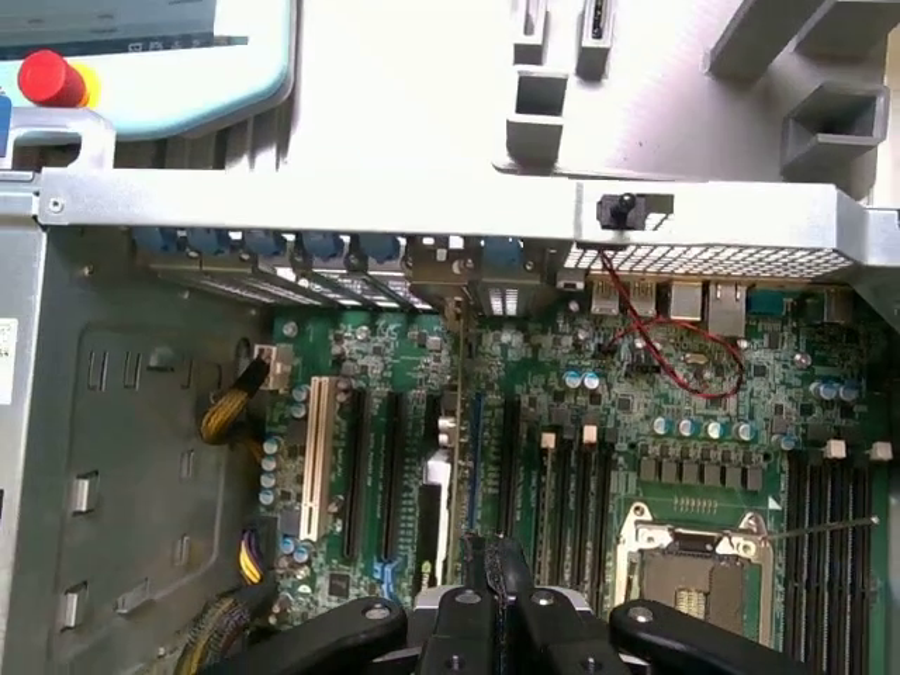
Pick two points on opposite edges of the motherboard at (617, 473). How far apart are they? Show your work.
Real span ≈ 32.0 cm
Endpoints: (260, 463), (887, 482)
Span in the image = √((887 - 260)² + (482 - 463)²) = 627 px
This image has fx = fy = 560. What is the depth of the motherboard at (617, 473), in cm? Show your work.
Distance = focal length · real span / span in the image = 560 · 32.0 / 627 = 28.6 cm
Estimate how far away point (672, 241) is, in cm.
14.5
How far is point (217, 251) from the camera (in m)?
0.193
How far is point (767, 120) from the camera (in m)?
0.304
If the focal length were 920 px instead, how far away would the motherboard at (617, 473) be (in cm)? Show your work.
Distance = focal length · real span / span in the image = 920 · 32.0 / 627 = 47.0 cm
